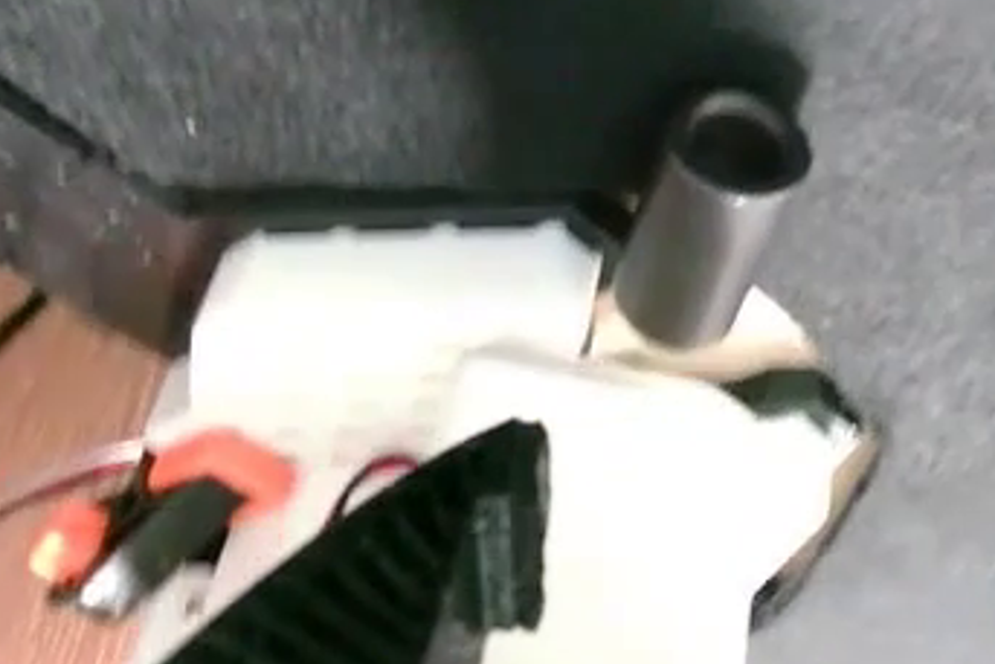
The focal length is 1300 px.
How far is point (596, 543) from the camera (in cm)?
18.2
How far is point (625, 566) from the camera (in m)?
0.182
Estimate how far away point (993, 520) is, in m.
0.236
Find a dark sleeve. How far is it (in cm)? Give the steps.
Location: (706, 213)
Edge pixels: (647, 192), (761, 248)
Apparent size = sqrt((761 - 647)**2 + (248 - 192)**2) = 127 px
Actual size ~ 1.6 cm
Distance = focal length * actual size / apparent size = 1300 * 1.6 / 127 = 16.4 cm
